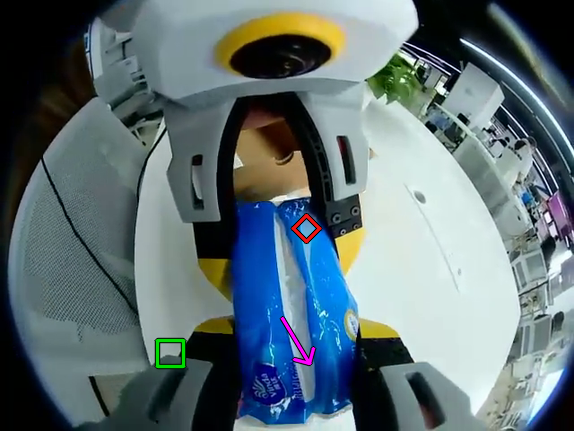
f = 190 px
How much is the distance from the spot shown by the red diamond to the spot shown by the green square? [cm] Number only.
23.4
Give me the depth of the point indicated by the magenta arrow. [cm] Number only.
6.8
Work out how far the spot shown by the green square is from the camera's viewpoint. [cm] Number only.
16.3
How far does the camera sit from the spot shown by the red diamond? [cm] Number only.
10.3
